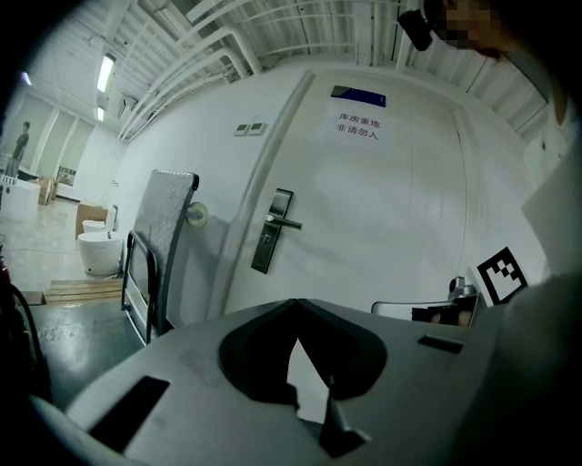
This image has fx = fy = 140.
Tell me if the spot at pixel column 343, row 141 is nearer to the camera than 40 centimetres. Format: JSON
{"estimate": false}
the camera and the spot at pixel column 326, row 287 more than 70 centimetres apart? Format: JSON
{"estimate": false}
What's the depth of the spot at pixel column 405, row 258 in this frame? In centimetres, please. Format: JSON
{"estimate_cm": 39.2}
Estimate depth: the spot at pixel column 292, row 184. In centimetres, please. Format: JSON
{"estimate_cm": 51.7}
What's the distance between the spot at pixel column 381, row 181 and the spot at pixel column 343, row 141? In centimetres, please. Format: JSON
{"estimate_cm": 22.3}
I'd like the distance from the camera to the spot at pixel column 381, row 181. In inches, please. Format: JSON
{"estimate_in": 17.1}
